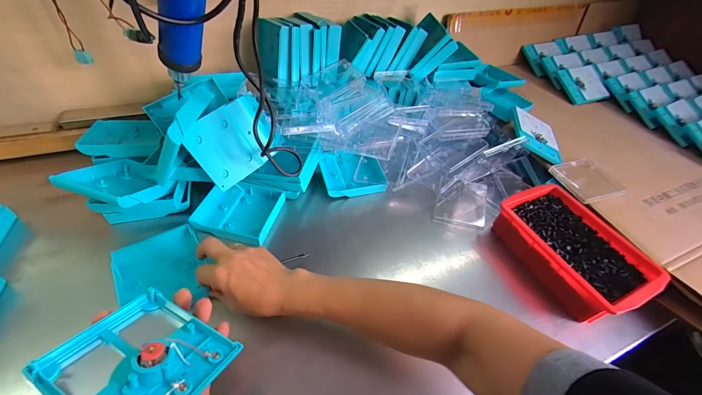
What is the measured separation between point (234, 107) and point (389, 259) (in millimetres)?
325

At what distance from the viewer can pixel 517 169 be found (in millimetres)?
603

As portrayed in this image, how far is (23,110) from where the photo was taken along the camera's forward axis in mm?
527

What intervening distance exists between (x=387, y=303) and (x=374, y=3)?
1.981 feet

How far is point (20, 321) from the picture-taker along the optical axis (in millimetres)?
360

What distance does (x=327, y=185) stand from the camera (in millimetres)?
518

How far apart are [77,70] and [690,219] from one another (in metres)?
1.096

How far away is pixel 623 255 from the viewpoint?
1.474 ft

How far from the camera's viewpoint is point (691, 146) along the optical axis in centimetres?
62.2

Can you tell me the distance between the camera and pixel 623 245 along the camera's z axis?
44.9 centimetres

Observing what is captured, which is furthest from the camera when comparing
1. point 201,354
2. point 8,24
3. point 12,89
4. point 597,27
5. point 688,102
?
point 597,27

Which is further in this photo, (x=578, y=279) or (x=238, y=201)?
(x=238, y=201)

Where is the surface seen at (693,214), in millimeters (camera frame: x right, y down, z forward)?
(594, 30, 513)

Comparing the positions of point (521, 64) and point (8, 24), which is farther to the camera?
point (521, 64)

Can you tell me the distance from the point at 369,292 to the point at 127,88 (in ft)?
1.922

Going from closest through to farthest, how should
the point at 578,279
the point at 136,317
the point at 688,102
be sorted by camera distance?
the point at 136,317, the point at 578,279, the point at 688,102

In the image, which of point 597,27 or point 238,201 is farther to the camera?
point 597,27

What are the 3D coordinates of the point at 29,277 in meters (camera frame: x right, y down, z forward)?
(-0.425, 0.106, 0.391)

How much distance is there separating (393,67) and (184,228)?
486mm

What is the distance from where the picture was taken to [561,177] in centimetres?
52.1

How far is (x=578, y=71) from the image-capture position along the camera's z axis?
0.772m

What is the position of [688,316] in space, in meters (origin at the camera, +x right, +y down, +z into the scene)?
(0.462, 0.163, 0.406)

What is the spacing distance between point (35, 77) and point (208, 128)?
36.1 centimetres
